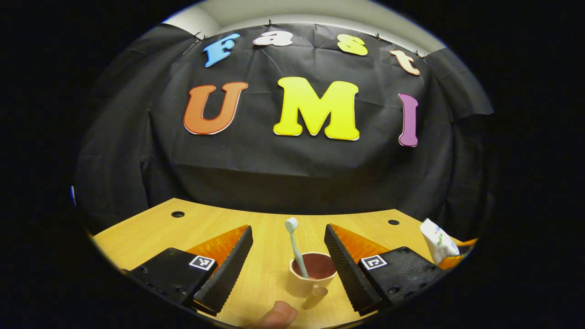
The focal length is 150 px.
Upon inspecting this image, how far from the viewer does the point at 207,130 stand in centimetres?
49.4

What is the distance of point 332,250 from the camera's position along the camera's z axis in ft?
0.34

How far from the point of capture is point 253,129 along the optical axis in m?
0.52

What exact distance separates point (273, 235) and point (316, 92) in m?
0.60

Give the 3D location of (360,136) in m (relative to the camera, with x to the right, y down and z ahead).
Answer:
(0.281, -0.142, 0.527)

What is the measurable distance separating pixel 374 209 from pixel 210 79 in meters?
1.02

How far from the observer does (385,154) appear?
52.6 centimetres

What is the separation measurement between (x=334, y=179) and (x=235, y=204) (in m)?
0.39

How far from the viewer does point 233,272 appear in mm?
72

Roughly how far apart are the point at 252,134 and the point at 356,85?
1.709 ft

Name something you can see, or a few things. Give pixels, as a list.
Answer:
- tan cup [314,273]
- white toothbrush [295,246]

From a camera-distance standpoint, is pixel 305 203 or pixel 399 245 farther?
pixel 305 203

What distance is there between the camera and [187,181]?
0.49 meters

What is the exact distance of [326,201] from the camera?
53.9 centimetres

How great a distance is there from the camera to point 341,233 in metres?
0.12

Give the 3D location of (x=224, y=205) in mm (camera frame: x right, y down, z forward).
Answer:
(-258, 166, 512)

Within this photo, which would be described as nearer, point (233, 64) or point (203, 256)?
point (203, 256)

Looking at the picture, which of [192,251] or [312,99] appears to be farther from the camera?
[312,99]
